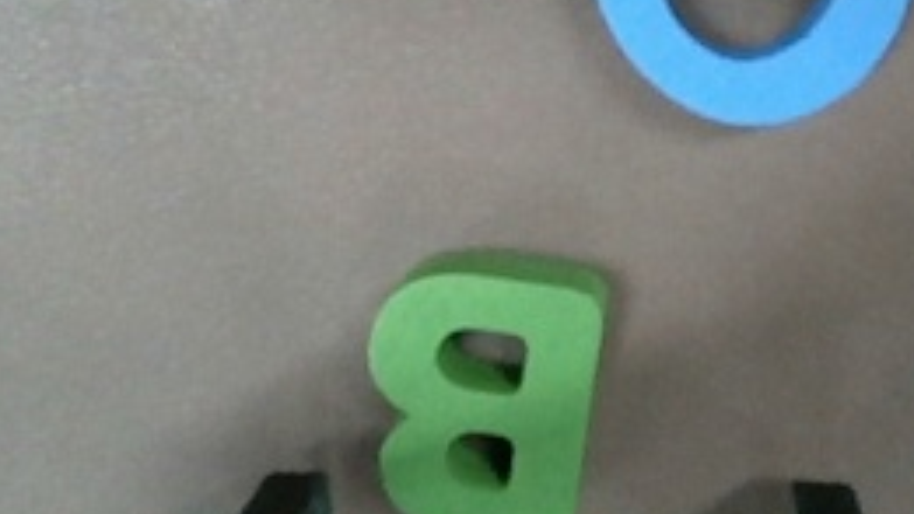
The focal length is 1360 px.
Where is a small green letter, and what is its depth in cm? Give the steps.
Pixel: (485, 340)
Edge pixels: (375, 378), (590, 410)
Size in the image = √((590 − 375)² + (410 − 378)²) = 217 px
Physical size ≈ 2.4 cm
Distance = focal length × physical size / size in the image = 1360 × 2.4 / 217 = 15.0 cm
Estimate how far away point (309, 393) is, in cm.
15.7
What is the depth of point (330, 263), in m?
0.15
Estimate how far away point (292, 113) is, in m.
0.15
